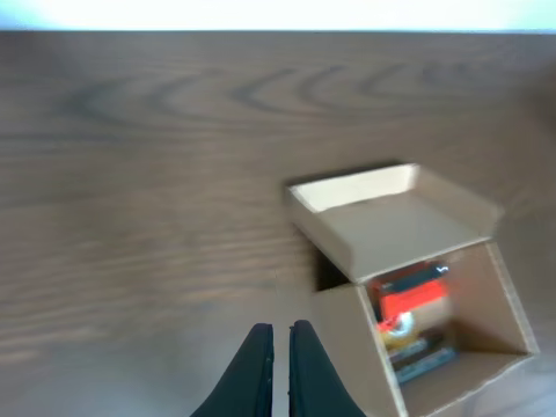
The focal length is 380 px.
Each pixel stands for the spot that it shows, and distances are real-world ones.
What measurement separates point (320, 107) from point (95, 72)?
11.52 inches

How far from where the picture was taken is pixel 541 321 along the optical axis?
1.860 feet

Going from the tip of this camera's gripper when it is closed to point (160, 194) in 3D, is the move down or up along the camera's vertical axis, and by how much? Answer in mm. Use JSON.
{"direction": "up", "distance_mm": 50}

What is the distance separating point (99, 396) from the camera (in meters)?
0.349

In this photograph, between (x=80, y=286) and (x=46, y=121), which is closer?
(x=80, y=286)

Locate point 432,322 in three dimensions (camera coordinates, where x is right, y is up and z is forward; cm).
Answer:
(20.4, -15.1, 49.6)

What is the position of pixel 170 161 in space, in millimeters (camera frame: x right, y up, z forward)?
(-125, 55, 440)

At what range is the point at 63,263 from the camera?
0.371 m

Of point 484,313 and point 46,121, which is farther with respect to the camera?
point 484,313

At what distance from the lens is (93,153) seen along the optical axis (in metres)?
0.412

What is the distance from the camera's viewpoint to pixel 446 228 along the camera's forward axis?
45.0 cm

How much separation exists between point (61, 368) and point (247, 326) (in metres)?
0.181

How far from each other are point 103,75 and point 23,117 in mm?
99

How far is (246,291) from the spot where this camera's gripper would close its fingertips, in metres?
0.338

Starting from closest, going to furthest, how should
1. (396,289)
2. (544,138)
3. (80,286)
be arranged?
(80,286) < (396,289) < (544,138)

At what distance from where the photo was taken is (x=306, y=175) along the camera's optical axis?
1.633 ft

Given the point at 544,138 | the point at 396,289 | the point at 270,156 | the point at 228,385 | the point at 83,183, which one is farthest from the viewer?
the point at 544,138

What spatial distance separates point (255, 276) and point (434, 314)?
0.253 m

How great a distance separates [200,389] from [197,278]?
0.113 metres

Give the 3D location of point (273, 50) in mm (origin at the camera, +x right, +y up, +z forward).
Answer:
(-6, 227, 539)

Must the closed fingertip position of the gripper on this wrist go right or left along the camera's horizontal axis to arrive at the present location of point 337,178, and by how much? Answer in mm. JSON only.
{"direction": "right", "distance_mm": 77}

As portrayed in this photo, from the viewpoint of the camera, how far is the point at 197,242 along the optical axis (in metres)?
0.423

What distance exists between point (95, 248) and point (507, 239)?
589 mm

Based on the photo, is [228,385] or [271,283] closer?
[228,385]

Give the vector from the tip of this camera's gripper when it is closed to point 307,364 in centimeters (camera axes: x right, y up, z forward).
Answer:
(0.7, 0.4, -2.4)

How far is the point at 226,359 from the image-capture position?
1.303 feet

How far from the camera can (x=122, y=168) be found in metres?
0.418
